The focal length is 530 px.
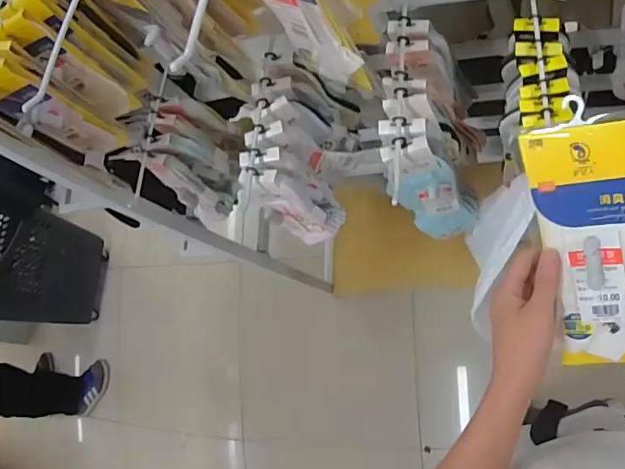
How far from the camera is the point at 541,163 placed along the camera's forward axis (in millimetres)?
365

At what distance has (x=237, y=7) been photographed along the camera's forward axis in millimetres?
605

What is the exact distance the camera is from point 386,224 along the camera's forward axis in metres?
1.615

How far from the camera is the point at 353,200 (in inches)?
65.93

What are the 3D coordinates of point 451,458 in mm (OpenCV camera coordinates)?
(108, 195, 420)

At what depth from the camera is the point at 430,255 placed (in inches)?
60.86

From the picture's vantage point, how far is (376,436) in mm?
1608

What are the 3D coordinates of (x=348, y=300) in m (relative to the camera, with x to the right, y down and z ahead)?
(0.110, 0.209, 1.687)

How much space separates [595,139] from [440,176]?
1.026ft

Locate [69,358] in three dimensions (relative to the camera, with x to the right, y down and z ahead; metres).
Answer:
(-1.189, 0.575, 2.280)

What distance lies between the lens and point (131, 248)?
2185 mm

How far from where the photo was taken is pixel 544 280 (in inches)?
15.90

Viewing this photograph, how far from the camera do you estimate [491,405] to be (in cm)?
41.2
